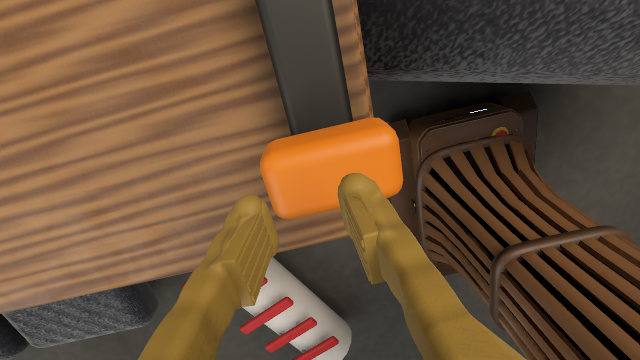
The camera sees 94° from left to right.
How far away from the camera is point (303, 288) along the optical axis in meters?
1.14

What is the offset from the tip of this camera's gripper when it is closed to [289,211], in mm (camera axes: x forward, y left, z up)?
(58, 14, -5)

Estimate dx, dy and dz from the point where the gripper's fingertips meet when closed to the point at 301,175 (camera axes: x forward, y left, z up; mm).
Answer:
(48, 6, 18)

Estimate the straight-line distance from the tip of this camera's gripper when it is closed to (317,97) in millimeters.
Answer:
112

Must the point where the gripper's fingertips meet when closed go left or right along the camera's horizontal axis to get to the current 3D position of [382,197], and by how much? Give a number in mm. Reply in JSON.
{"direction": "right", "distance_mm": 30}

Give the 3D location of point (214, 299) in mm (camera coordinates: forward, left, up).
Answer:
(92, 32, -37)

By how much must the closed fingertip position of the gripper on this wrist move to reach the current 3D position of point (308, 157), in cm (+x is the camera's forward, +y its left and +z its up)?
(4.5, 0.1, 2.9)

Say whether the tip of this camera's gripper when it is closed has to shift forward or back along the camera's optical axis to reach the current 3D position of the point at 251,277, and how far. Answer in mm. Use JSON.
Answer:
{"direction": "back", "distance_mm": 28}

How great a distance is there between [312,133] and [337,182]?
0.04 m

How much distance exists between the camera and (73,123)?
25.8cm

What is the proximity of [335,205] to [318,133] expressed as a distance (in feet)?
0.16

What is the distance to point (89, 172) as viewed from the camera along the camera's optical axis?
277 millimetres

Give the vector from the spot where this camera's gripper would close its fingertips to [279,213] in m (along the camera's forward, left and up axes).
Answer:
(0.061, 0.021, -0.007)

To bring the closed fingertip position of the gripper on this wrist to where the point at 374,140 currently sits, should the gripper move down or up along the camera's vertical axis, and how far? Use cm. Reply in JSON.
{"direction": "up", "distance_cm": 3.9}

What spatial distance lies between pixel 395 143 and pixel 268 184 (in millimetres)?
82

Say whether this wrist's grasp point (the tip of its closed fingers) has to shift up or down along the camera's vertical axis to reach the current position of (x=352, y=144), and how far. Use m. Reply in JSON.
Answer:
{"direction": "up", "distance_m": 0.036}

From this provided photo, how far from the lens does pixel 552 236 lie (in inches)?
22.66

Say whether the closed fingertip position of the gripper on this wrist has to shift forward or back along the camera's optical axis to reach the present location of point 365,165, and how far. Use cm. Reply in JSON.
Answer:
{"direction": "forward", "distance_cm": 4.7}

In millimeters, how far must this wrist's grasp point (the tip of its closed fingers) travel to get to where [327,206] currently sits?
60

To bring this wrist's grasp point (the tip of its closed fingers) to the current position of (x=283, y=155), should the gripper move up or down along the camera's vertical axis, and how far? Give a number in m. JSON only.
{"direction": "up", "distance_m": 0.030}
